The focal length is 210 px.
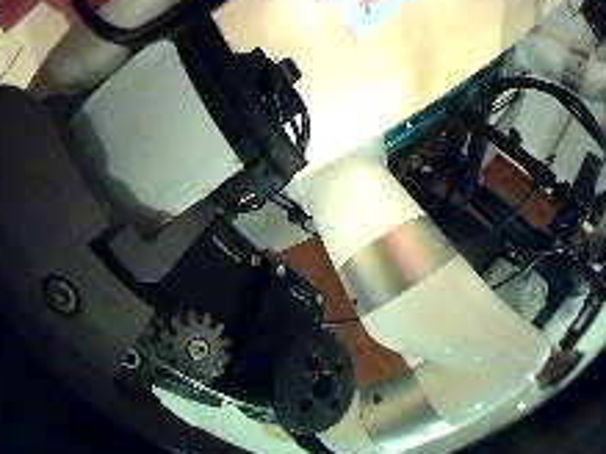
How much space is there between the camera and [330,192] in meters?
0.20

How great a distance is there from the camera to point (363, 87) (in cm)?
12.2

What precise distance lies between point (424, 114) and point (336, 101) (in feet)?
0.67

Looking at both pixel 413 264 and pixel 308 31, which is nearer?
pixel 308 31

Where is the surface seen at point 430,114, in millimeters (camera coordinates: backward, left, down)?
(-251, -193, -143)

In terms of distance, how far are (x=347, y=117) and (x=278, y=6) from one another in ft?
0.32

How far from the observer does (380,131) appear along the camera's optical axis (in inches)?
6.68

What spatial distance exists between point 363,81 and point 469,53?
0.14m

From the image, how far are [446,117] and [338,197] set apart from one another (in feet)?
0.82

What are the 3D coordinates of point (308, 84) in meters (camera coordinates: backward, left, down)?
(-0.108, -0.003, -0.084)

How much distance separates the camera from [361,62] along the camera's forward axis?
10.3 cm

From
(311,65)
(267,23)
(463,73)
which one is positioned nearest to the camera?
(267,23)

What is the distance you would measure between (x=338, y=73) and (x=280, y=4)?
0.06 m

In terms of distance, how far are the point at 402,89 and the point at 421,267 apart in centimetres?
13.9

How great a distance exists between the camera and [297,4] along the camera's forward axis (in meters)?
0.06

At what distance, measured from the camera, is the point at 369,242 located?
16.9cm

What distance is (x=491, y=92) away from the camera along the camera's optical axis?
251 mm

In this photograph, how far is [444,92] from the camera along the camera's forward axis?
0.513 feet

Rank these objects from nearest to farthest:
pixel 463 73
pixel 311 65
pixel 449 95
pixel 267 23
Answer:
pixel 267 23, pixel 311 65, pixel 463 73, pixel 449 95

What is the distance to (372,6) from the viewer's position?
6.9 centimetres

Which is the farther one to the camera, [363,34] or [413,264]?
[413,264]

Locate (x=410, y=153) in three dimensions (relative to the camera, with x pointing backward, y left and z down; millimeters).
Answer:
(-308, -175, -102)
